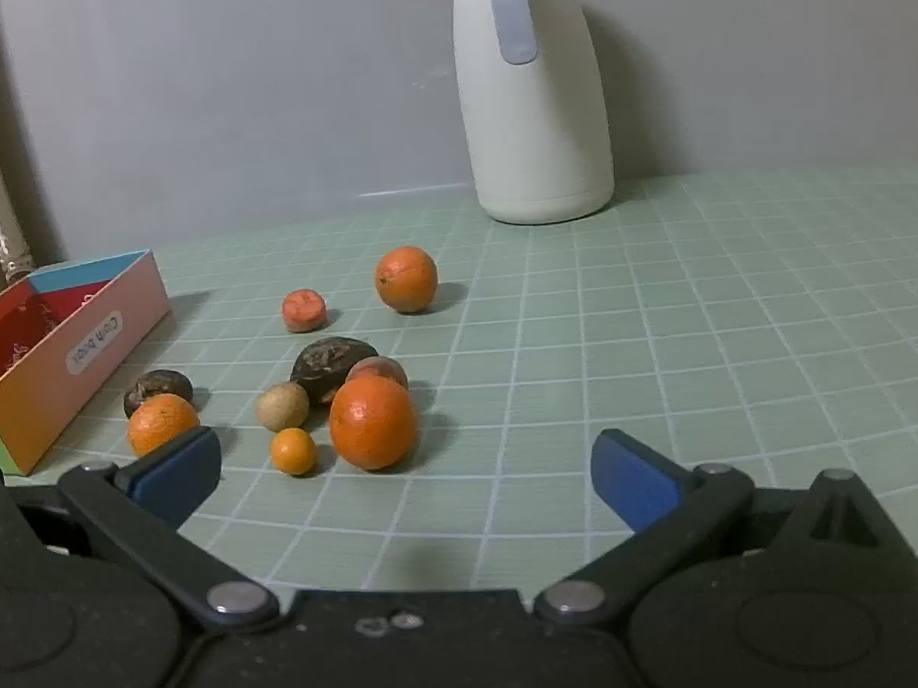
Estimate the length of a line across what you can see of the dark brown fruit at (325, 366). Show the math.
True span ≈ 3.7 cm
Edge pixels: (304, 388), (352, 339)
Span in pixels = sqrt((352 - 304)^2 + (388 - 339)^2) = 69 px
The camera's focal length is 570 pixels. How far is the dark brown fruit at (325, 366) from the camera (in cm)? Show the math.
Depth = focal length * true span / span in pixels = 570 * 3.7 / 69 = 30.6 cm
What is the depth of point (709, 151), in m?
0.530
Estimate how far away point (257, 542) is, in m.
0.212
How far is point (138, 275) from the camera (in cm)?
43.9
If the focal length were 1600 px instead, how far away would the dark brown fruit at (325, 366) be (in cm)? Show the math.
Depth = focal length * true span / span in pixels = 1600 * 3.7 / 69 = 85.8 cm
